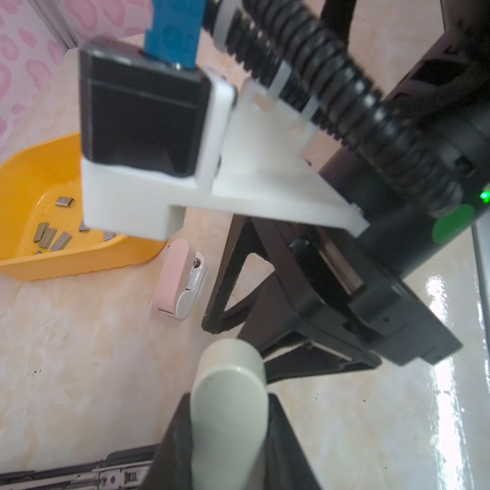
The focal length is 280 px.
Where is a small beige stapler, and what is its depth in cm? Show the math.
Location: (230, 390)
Endpoints: (190, 419), (267, 419)
Size in the image = 267 - 190 = 77 px
Real size ≈ 2.1 cm
Distance = focal length · real size / size in the image = 280 · 2.1 / 77 = 7.6 cm
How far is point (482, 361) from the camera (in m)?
0.20
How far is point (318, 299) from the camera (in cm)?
9.1
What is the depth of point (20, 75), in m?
0.58
